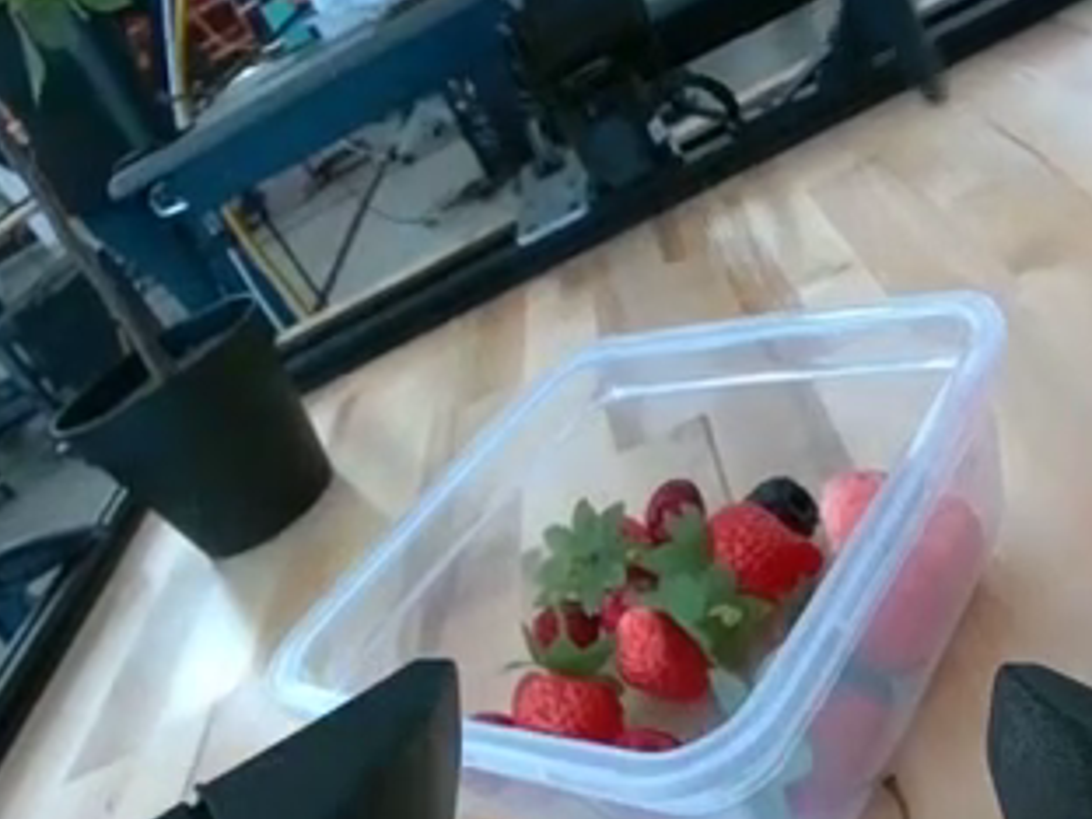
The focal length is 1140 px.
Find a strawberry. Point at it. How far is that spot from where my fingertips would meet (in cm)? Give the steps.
Where the fingertips would meet: at (730, 707), depth: about 11.0 cm
Strawberry: at (565, 705), depth: about 29.6 cm
Ahead = object depth - fingertip depth = 29.6 - 11.0 = 18.6 cm
Right of the fingertips: about -2.6 cm
Down from the fingertips: about 3.2 cm
Straight-line distance = sqrt(ahead^2 + right^2 + down^2) = sqrt(18.6^2 + (-2.6)^2 + 3.2^2) = 19.1 cm
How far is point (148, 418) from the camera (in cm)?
52.3
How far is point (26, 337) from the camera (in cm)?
358.7
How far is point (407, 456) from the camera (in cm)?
57.5
